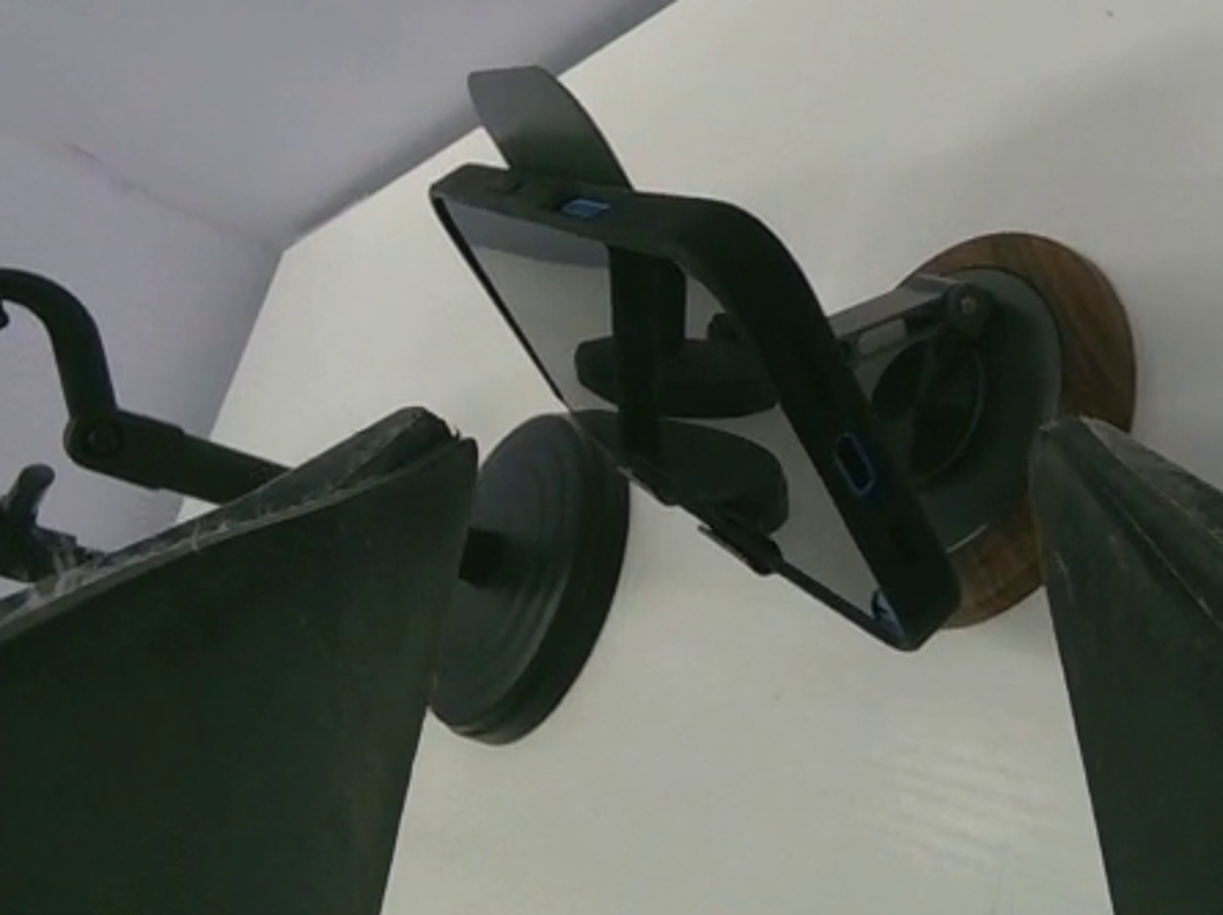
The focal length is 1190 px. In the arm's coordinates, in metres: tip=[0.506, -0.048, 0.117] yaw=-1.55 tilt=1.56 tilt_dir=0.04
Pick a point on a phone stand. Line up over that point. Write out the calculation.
Phone stand: at (990, 347)
Spot straight below the gripper: (859, 498)
Offset right in the image ≈ -0.028 m, ignoring height (the point only appears right of the landing spot because of the viewpoint)
Offset up in the image ≈ 0.078 m
Image right, in the arm's axes = (cos(yaw), sin(yaw)) = (cos(-1.55), sin(-1.55)) = (0.021, -1.000)
Image up, in the arm's axes = (-sin(yaw), cos(yaw)) = (1.000, 0.021)
Move = offset right × image right + offset up × image up = -0.028 × (0.021, -1.000) + 0.078 × (1.000, 0.021) = (0.077, 0.030) m
Goal = tip + move = (0.506, -0.048) + (0.077, 0.030) = (0.583, -0.018) m
Distance to move = √(0.077² + 0.030²) = 0.083 m
Already lined up (within 0.02 m)? 0.083 ≥ 0.02, so no
